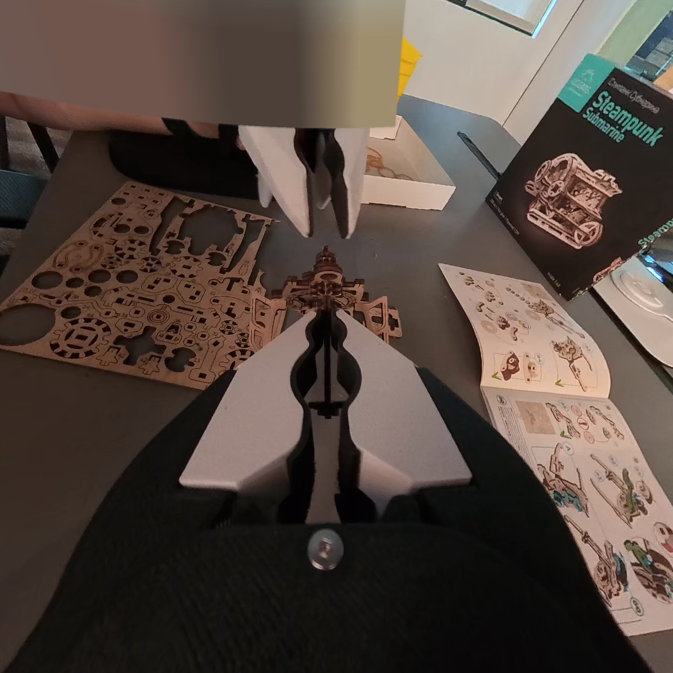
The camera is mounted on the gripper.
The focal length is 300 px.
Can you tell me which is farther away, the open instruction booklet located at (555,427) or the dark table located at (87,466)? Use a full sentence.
Given the open instruction booklet located at (555,427) and the dark table located at (87,466), the farther one from the lens is the open instruction booklet.
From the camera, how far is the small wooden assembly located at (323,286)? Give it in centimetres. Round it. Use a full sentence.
Relative to the camera, the small wooden assembly located at (323,286) sits at a depth of 15 cm.
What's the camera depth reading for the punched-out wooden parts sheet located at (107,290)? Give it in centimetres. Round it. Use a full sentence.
The distance between the lens and the punched-out wooden parts sheet located at (107,290) is 20 cm.
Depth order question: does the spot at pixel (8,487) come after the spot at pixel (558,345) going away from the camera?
No.
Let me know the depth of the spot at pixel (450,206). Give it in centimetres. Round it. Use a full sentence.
The spot at pixel (450,206) has a depth from the camera of 42 cm.
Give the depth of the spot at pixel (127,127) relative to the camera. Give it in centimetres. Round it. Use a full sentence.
In this image, the depth of the spot at pixel (127,127) is roughly 29 cm.
